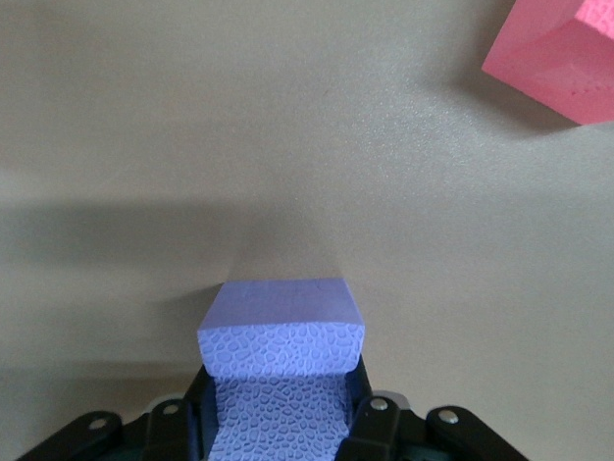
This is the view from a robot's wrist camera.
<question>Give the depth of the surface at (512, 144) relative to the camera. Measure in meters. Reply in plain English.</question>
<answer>Looking through the camera, the surface at (512, 144) is about 0.185 m away.</answer>
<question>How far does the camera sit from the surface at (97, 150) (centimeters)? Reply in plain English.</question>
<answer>The depth of the surface at (97, 150) is 17.7 cm.</answer>
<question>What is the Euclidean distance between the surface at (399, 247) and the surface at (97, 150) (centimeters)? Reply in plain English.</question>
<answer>The actual distance between the surface at (399, 247) and the surface at (97, 150) is close to 15.2 cm.</answer>
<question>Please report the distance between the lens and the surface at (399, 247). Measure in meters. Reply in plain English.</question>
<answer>In this image, the depth of the surface at (399, 247) is roughly 0.190 m.</answer>
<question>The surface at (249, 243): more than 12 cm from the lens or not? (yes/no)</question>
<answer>Yes.</answer>
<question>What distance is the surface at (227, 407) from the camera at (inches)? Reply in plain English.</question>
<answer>The surface at (227, 407) lies at roughly 5.2 in from the camera.</answer>
